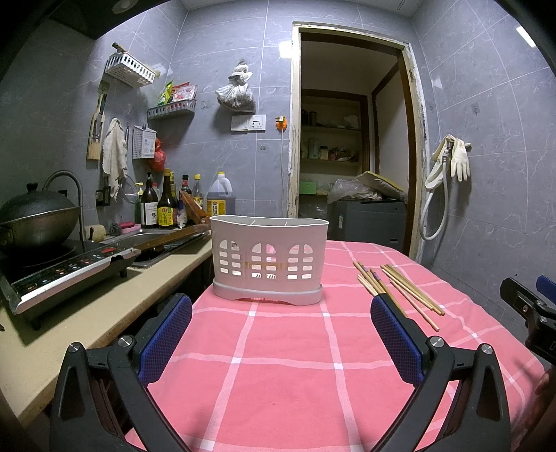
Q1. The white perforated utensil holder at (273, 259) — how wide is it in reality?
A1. It measures about 17.7 cm.

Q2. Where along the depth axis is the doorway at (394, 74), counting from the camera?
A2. I'd estimate 123.8 cm.

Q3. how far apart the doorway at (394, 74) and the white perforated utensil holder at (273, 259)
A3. They're about 196.1 cm apart.

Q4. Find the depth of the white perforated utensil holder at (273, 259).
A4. The camera is 31.2 cm from the white perforated utensil holder at (273, 259).

